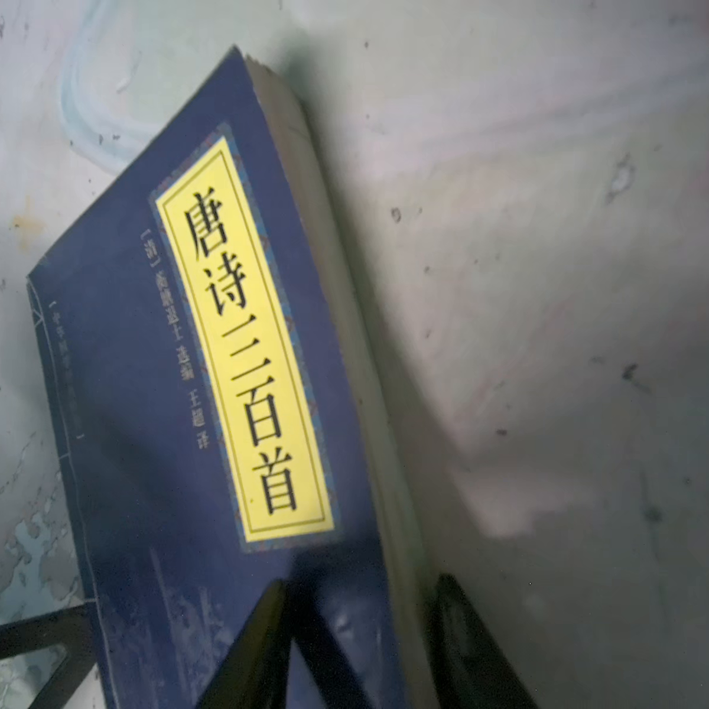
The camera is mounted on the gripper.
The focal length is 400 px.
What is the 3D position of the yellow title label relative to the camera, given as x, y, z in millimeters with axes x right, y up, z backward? -39, 39, -102
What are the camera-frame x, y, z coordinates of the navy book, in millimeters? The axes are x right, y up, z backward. -35, -22, -104
